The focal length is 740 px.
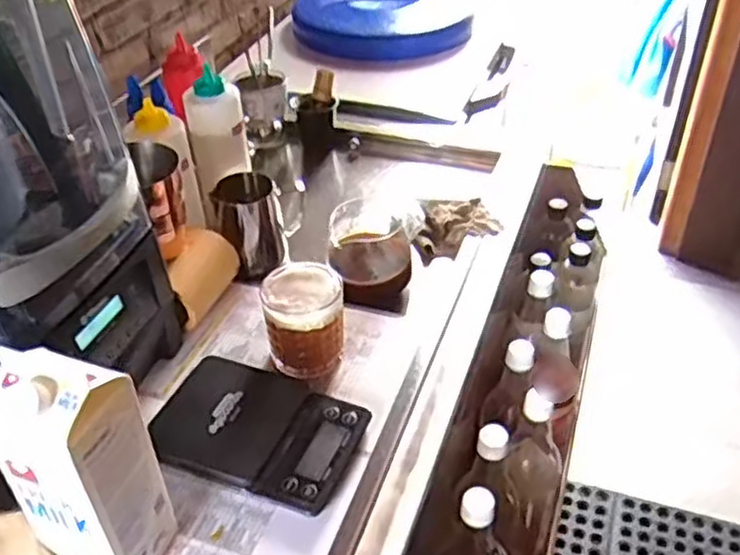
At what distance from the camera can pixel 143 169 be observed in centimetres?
77.5

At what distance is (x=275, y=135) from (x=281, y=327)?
1.758 ft

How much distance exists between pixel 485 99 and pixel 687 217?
3.344 ft

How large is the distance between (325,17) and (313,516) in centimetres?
104.6

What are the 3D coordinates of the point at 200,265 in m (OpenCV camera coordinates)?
(-0.188, -0.013, 0.817)

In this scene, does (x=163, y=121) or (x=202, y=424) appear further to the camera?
(x=163, y=121)

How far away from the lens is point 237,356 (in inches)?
31.60

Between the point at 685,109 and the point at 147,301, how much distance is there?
1829 millimetres

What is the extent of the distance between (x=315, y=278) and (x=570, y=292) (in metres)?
0.472

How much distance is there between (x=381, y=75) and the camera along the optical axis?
1.430 meters

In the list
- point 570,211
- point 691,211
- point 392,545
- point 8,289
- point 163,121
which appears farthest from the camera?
point 691,211

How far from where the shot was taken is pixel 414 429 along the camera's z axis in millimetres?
715

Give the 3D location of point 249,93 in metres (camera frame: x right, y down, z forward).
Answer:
(-0.181, -0.278, 1.114)

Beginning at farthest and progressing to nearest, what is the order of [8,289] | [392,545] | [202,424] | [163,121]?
[163,121], [202,424], [392,545], [8,289]

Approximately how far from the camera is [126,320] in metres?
0.708

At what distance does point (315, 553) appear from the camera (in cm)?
61.1

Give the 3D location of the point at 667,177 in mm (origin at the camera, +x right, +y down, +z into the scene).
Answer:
(867, -292, 2144)

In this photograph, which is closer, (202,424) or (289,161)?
(202,424)

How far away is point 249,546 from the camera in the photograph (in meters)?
0.623

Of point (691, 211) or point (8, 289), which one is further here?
point (691, 211)

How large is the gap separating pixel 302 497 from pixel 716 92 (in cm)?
176.5

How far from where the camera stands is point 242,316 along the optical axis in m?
0.833

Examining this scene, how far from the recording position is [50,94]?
1.994 feet
